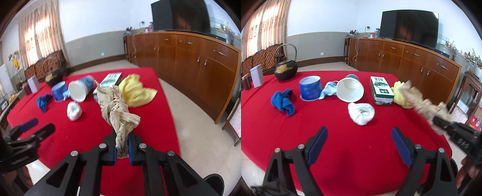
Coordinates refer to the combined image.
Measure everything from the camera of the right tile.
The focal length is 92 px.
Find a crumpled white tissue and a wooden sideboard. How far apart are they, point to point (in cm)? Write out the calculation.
Crumpled white tissue: pixel (361, 112), depth ~ 19.2 cm
Wooden sideboard: pixel (406, 63), depth ~ 101.0 cm
Difference in the image plane ~ 82.7 cm
Depth difference = 101.0 - 19.2 = 81.8 cm
Distance = sqrt(difference in the image plane**2 + depth difference**2) = sqrt(82.7**2 + 81.8**2) = 116.3 cm
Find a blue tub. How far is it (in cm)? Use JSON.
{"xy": [310, 87], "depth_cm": 23.3}
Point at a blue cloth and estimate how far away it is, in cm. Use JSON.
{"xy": [283, 102], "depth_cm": 18.3}
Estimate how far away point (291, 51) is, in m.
1.658
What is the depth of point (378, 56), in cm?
138.4
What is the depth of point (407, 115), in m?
0.234
